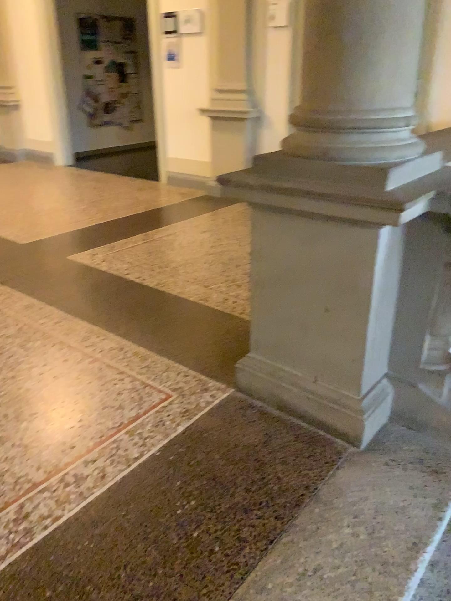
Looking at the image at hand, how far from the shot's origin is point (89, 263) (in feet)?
11.5

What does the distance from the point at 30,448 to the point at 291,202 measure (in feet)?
4.13

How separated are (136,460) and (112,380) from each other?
1.73 feet

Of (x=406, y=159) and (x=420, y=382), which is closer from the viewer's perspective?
(x=406, y=159)

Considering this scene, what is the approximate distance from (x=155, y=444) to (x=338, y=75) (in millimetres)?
1383

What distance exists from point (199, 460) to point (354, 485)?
52 cm

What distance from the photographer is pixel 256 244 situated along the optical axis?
1.79 meters

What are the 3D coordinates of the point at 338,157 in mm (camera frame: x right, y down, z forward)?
(361, -434, 1579)

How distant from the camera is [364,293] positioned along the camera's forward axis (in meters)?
1.62

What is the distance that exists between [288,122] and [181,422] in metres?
1.17

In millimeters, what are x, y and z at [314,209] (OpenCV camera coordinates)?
(275, -259, 1518)

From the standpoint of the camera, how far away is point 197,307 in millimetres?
2848

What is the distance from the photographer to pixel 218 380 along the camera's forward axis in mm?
2193

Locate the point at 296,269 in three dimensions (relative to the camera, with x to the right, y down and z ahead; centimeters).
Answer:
(25, -8, 174)

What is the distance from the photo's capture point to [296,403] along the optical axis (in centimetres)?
189

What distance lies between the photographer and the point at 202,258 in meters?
3.62

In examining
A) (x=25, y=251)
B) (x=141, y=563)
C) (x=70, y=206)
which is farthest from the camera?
(x=70, y=206)

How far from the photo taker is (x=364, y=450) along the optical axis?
5.86ft

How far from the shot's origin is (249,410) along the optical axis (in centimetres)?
199

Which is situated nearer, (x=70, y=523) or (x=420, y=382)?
(x=70, y=523)

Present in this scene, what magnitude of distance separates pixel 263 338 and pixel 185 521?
2.39ft

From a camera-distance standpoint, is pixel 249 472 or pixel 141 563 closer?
pixel 141 563

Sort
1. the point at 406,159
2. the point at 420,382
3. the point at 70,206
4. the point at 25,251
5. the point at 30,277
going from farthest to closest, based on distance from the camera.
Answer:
the point at 70,206 → the point at 25,251 → the point at 30,277 → the point at 420,382 → the point at 406,159
